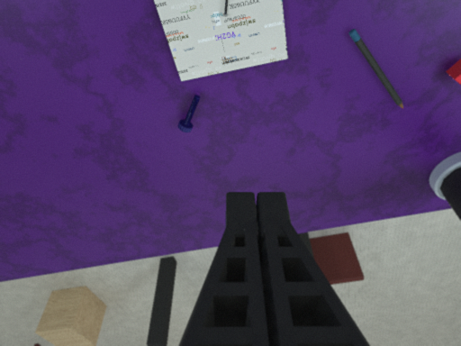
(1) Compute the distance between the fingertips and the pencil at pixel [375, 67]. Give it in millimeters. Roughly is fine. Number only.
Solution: 350
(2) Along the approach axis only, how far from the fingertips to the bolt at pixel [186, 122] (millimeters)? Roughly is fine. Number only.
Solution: 288
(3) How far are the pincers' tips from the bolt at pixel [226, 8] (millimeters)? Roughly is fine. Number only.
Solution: 290
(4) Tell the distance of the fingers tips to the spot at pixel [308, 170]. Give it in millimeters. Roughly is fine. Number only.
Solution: 411
